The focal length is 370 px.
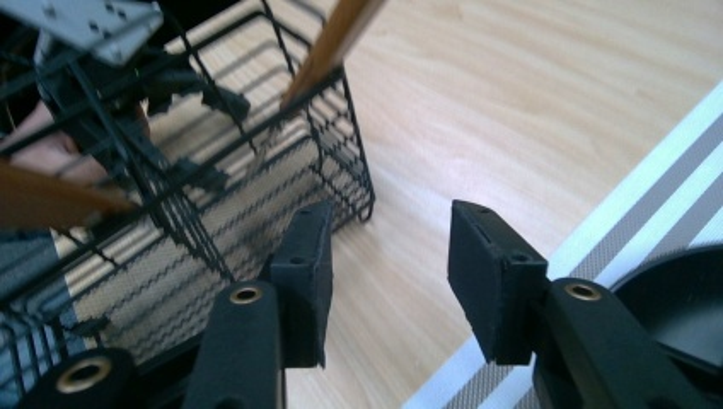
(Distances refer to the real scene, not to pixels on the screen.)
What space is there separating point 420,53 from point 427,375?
0.280 meters

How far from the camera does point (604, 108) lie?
276 millimetres

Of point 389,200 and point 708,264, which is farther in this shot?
point 389,200

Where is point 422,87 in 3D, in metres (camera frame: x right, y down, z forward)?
(0.053, -0.102, 0.324)

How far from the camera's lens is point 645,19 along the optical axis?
31.9 centimetres

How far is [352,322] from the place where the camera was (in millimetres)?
224

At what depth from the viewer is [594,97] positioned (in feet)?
0.929

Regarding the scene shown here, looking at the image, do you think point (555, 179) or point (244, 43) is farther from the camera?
point (244, 43)

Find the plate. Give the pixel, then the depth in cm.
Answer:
(682, 299), 19.0 cm

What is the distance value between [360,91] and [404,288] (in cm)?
19.0

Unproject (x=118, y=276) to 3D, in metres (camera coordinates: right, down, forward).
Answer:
(-0.182, 0.055, 0.276)

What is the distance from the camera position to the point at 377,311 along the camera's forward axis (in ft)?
0.740

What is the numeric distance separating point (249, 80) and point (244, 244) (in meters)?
0.190

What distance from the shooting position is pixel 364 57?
36.2 cm

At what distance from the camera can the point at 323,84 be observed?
0.175 m

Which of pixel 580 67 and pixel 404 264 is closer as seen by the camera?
pixel 404 264

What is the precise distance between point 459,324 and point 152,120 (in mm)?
347

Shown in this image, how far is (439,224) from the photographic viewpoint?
0.250 m
